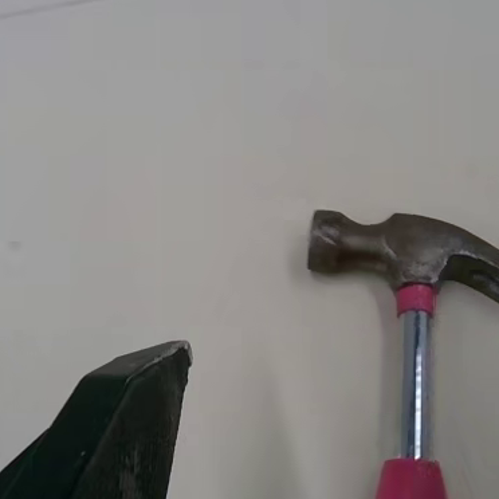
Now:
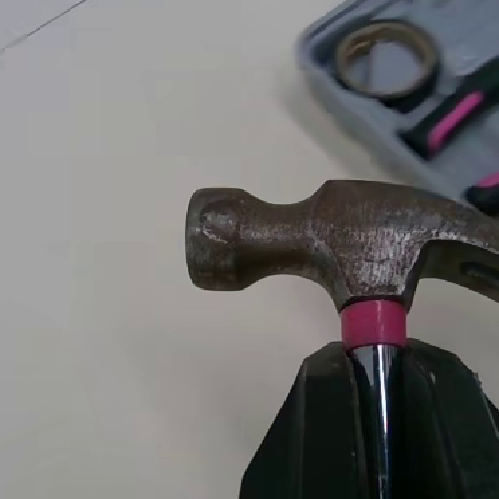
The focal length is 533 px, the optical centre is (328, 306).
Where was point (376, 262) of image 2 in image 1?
moved
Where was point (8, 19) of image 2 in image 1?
out of view
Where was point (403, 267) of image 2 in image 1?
moved
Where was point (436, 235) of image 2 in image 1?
moved
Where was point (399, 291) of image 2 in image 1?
moved
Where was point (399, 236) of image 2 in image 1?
moved
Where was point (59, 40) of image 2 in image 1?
out of view
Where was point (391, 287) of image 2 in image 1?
moved
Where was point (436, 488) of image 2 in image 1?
on the gripper
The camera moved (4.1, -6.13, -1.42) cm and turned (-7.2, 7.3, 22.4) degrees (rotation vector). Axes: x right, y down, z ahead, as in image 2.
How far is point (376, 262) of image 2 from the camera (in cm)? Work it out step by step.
Match in image 1: it moved, so can't triangulate
Depth ≈ 9.6 cm
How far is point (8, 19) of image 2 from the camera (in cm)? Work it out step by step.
Match in image 1: out of view, so can't triangulate
Depth ≈ 26.2 cm
